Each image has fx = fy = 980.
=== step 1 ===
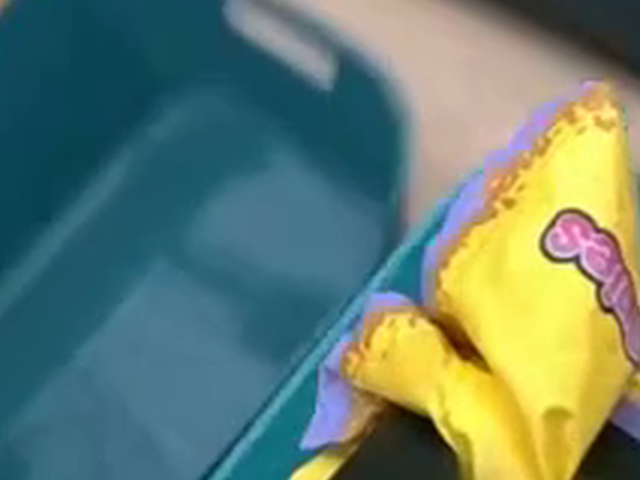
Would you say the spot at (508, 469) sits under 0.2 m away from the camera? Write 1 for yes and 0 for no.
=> 1
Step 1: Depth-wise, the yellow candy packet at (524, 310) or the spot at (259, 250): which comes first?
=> The yellow candy packet at (524, 310)
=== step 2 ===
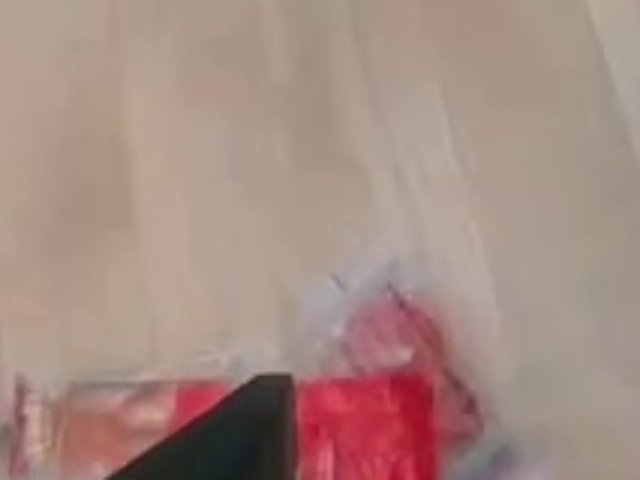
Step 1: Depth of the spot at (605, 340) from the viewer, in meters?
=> 0.087 m
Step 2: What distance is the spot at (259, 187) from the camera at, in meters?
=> 0.281 m
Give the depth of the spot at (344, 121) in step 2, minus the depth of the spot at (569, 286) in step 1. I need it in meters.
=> 0.192 m
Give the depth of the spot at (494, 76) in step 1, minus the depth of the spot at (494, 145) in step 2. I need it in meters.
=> 0.071 m
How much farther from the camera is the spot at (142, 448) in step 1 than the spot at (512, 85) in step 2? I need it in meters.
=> 0.042 m
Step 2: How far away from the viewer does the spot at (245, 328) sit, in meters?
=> 0.271 m
